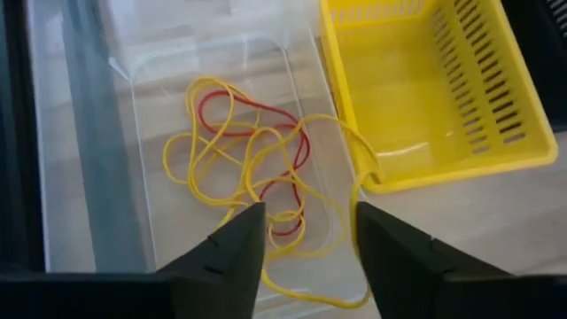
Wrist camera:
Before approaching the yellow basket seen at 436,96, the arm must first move 10.5 cm right and 2.8 cm up.
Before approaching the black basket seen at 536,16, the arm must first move 20.3 cm right and 9.0 cm up.
